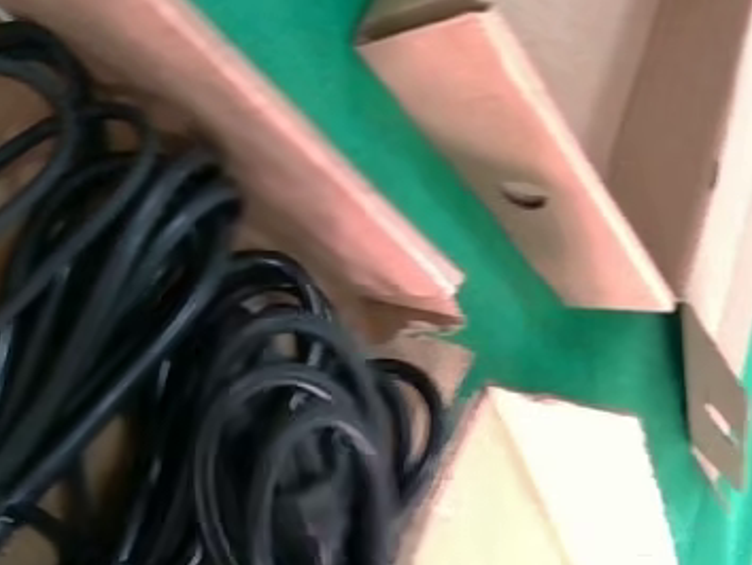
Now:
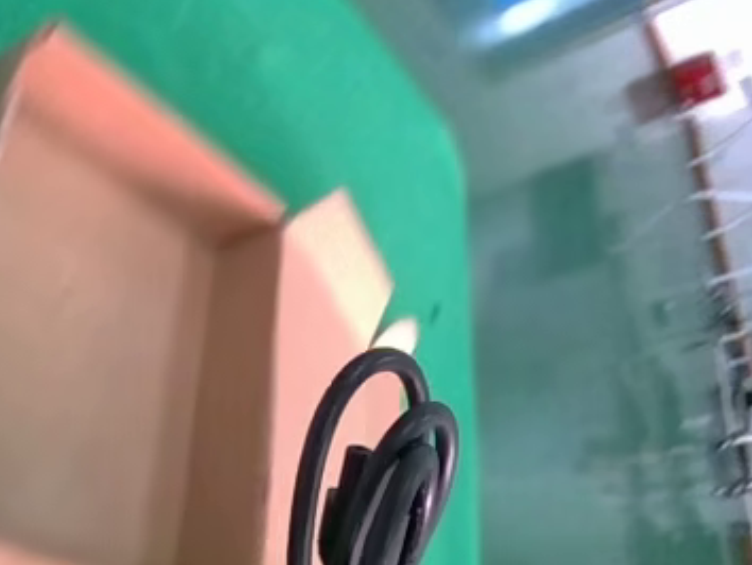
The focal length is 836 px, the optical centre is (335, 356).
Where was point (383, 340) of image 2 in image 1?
out of view
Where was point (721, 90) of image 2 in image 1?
out of view
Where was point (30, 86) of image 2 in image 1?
out of view
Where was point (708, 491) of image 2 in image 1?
out of view
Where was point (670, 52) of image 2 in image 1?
out of view
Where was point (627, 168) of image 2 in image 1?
out of view
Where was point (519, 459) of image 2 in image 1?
hidden
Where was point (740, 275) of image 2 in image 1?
out of view
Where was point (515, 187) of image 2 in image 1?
out of view
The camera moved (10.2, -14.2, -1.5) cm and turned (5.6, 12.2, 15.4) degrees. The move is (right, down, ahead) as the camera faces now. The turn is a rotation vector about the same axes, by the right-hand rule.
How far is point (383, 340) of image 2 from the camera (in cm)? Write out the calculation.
Match in image 1: out of view, so can't triangulate
Depth ≈ 64.9 cm
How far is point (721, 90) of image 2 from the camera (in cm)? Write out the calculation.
Match in image 1: out of view, so can't triangulate
Depth ≈ 580.4 cm
